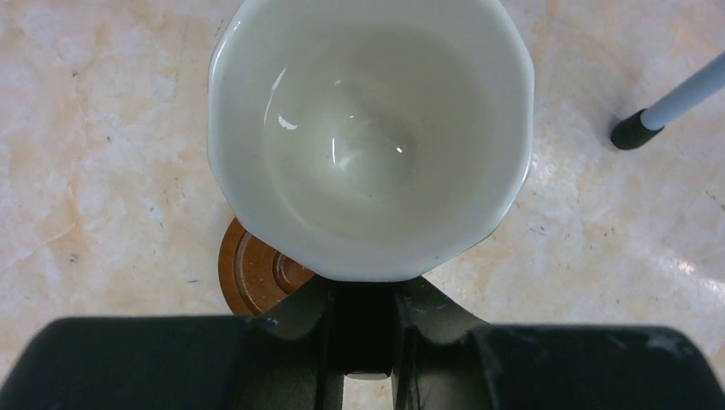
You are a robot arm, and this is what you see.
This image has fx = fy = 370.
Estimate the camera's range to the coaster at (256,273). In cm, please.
About 24.3 cm
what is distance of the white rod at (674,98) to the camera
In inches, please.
About 7.5 in
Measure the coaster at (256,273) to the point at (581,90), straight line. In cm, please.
About 24.4 cm
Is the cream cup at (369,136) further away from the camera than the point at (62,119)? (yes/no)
No
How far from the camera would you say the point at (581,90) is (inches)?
About 9.4 in
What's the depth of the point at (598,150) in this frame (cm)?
About 24.2 cm
